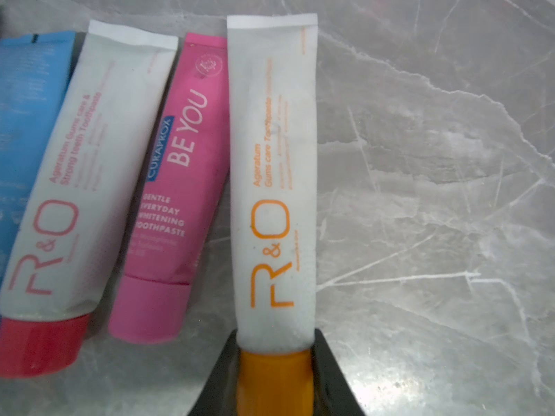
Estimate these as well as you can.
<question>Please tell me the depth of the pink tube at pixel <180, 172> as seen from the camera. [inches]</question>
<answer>4.2 inches</answer>
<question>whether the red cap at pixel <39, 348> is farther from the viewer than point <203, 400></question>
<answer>Yes</answer>
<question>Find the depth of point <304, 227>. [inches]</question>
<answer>3.6 inches</answer>
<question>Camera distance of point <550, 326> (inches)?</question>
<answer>5.1 inches</answer>
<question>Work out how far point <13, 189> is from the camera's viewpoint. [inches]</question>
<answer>4.0 inches</answer>
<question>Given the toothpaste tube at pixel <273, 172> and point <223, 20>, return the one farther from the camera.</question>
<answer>Point <223, 20></answer>
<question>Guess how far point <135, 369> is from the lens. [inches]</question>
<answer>4.6 inches</answer>
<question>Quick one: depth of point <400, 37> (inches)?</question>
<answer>5.7 inches</answer>
